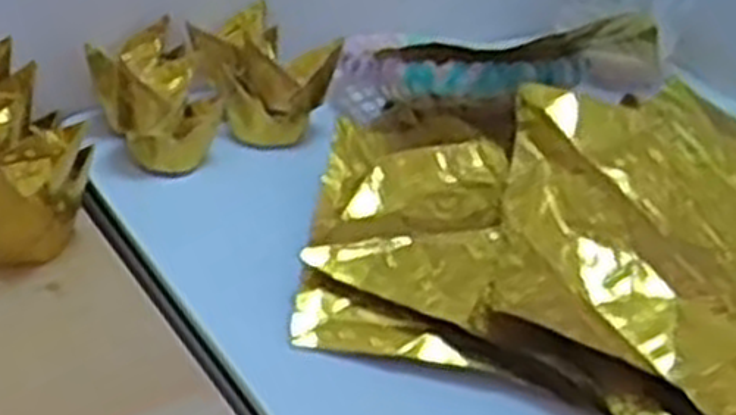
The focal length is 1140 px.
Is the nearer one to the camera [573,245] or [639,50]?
[573,245]

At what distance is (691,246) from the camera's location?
51.3cm

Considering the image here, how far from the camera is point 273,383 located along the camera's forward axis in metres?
0.442

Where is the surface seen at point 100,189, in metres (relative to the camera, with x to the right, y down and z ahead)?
(-0.124, -0.008, 0.524)

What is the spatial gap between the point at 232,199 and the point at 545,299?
5.89 inches

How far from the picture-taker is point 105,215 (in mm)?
514

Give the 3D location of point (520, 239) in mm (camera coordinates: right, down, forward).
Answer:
(61, 12, 495)

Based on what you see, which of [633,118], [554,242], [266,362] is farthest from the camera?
[633,118]

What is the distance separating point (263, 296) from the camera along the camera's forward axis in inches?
18.68

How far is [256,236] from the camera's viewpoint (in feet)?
1.646

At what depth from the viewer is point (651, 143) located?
0.552m

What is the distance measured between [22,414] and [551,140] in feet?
0.869

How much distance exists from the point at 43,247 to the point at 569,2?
369 millimetres

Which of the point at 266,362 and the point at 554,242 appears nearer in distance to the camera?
the point at 266,362

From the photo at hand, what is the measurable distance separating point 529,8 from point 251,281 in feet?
1.086

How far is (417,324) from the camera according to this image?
46.1 centimetres

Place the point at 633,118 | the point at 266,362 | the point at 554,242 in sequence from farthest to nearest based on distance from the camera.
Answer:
the point at 633,118 > the point at 554,242 > the point at 266,362

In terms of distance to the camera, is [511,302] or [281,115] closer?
[511,302]

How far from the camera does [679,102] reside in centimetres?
59.2

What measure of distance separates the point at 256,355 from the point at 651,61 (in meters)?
0.286

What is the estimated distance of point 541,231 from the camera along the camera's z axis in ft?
1.627

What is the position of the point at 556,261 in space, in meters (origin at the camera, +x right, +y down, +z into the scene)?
(0.074, 0.021, 0.487)

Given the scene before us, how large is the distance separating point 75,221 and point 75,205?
0.021 metres
